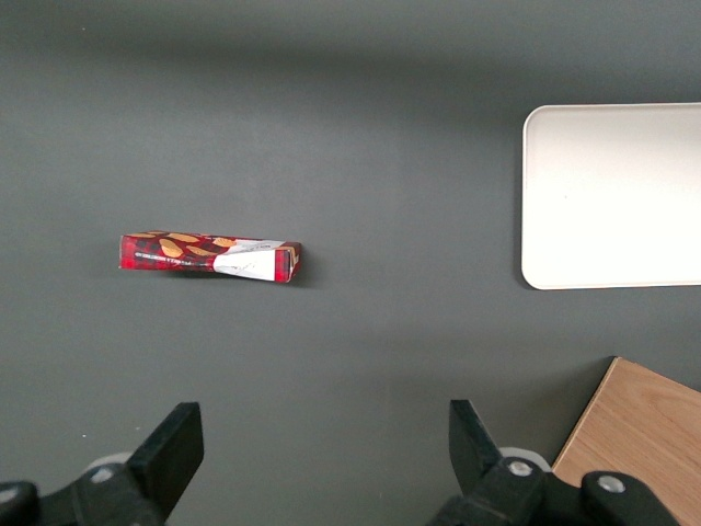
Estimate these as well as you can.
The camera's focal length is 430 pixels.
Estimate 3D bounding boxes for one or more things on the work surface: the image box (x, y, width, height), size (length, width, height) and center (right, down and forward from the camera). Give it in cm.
- red snack box: [119, 230, 182, 53]; [21.5, 4.8, 11.1]; [-17.5, -1.4, 57.1] cm

